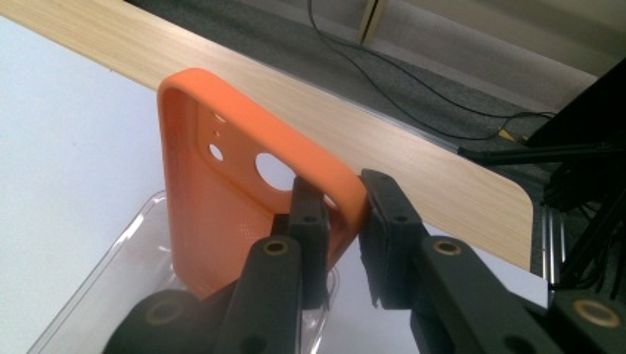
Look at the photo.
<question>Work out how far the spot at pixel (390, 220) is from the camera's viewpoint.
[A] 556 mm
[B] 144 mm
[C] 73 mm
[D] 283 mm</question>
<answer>C</answer>
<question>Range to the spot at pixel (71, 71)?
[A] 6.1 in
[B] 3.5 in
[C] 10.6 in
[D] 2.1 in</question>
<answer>C</answer>
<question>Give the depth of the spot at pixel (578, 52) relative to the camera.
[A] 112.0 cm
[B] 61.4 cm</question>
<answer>A</answer>
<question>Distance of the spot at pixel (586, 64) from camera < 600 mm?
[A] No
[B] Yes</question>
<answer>A</answer>
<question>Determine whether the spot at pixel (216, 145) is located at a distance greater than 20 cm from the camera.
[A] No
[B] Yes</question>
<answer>A</answer>
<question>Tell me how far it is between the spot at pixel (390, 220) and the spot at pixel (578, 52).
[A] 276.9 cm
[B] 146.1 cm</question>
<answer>B</answer>
